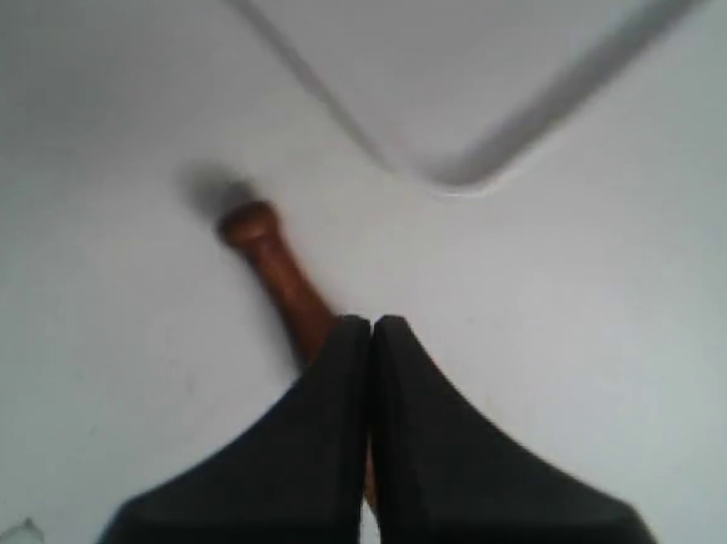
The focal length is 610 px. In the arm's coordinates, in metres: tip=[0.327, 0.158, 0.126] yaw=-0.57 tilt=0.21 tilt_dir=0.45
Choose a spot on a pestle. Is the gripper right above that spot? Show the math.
Pestle: pixel (275, 268)
Where the gripper would land: (326, 246)
Error right in the picture ≈ -0.020 m
Error up in the picture ≈ -0.007 m
Picture right, in the arm's axes = (cos(yaw), sin(yaw)) = (cos(-0.57), sin(-0.57)) = (0.842, -0.540)
Picture up, in the arm's axes = (-sin(yaw), cos(yaw)) = (0.540, 0.842)
Move = error right × picture right + error up × picture up = -0.020 × (0.842, -0.540) + (-0.007) × (0.540, 0.842) = (-0.021, 0.005) m
Goal = tip + move = (0.327, 0.158) + (-0.021, 0.005) = (0.306, 0.163) m
Distance to move = √((-0.021)² + 0.005²) = 0.022 m
Lined up (within 0.02 m)? 0.022 ≥ 0.02, so no
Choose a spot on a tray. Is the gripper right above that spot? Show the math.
Tray: pixel (464, 176)
Where the gripper would land: (326, 246)
Error right in the picture ≈ 0.056 m
Error up in the picture ≈ 0.030 m
Picture right, in the arm's axes = (cos(yaw), sin(yaw)) = (cos(-0.57), sin(-0.57)) = (0.842, -0.540)
Picture up, in the arm's axes = (-sin(yaw), cos(yaw)) = (0.540, 0.842)
Move = error right × picture right + error up × picture up = 0.056 × (0.842, -0.540) + 0.030 × (0.540, 0.842) = (0.063, -0.005) m
Goal = tip + move = (0.327, 0.158) + (0.063, -0.005) = (0.390, 0.153) m
Distance to move = √(0.063² + (-0.005)²) = 0.063 m
Lined up (within 0.02 m)? 0.063 ≥ 0.02, so no
